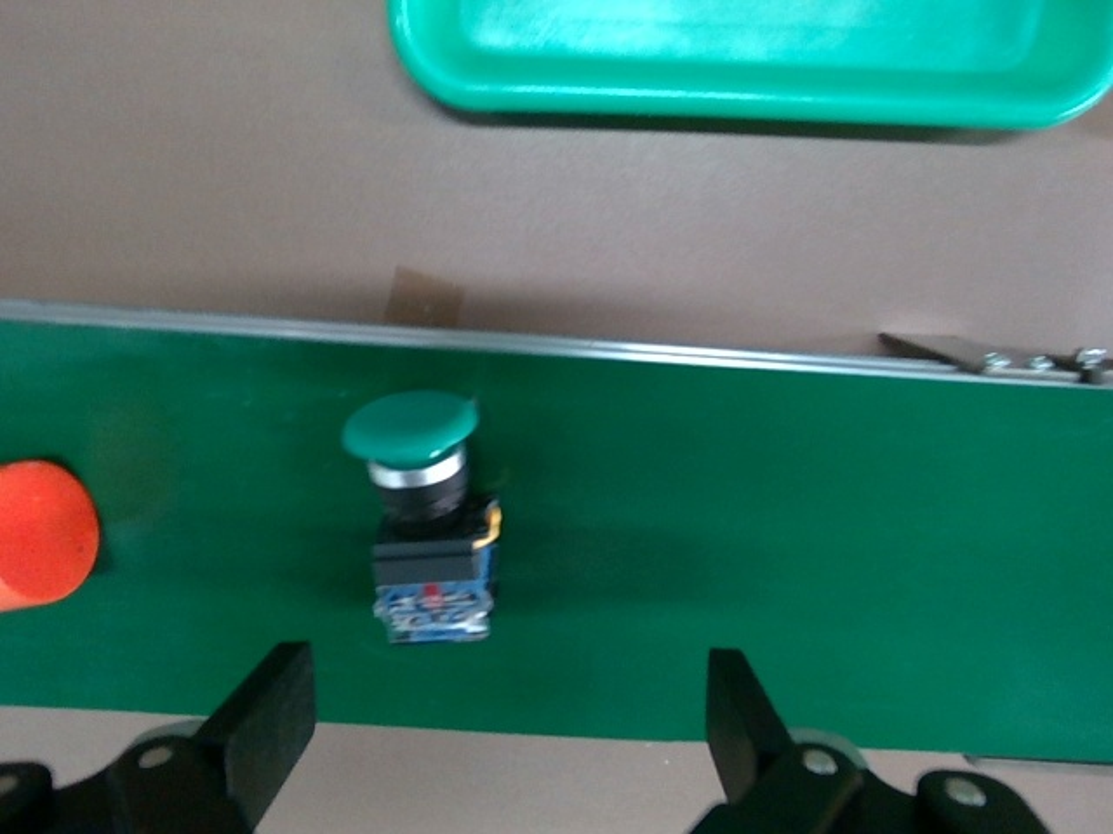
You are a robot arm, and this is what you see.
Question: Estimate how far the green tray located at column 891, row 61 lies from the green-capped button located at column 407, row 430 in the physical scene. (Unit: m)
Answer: 0.221 meters.

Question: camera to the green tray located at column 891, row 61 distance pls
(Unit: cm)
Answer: 24.7 centimeters.

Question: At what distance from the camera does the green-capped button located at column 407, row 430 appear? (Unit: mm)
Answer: 200 millimeters.

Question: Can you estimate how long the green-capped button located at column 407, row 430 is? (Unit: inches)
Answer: 1.6 inches.

